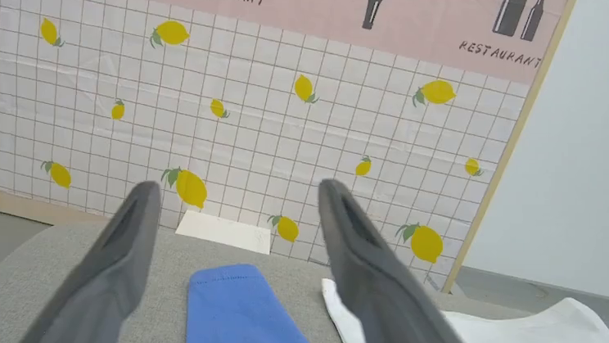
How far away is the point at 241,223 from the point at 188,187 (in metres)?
0.17

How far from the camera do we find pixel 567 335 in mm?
446

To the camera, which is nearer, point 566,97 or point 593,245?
point 566,97

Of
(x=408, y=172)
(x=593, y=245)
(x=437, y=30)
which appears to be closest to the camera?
(x=437, y=30)

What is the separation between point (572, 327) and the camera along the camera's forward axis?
46.9cm

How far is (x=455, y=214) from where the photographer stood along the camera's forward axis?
1.04 m

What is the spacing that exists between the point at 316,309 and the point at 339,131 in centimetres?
59.2

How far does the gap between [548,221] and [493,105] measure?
50.3 cm

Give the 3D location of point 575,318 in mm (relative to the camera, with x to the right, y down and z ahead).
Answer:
(283, 156, 480)

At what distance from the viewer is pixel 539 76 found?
3.128 ft

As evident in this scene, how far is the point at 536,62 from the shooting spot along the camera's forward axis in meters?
0.94

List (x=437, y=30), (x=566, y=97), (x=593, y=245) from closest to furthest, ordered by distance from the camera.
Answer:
(x=437, y=30)
(x=566, y=97)
(x=593, y=245)

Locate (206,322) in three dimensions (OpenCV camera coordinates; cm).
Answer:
(-8.5, 13.3, 34.4)

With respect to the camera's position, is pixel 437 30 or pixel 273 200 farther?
pixel 273 200

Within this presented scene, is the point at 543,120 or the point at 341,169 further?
the point at 543,120

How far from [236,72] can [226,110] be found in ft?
0.30

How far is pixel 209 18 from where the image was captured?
85.0cm

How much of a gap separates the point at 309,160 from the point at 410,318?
0.89 m

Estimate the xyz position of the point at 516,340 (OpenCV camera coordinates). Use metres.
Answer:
(0.204, 0.165, 0.435)

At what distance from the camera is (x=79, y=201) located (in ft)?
3.22

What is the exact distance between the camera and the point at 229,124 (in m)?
0.94

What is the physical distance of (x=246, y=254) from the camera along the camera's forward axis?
1.617 ft

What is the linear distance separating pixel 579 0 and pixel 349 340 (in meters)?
1.08
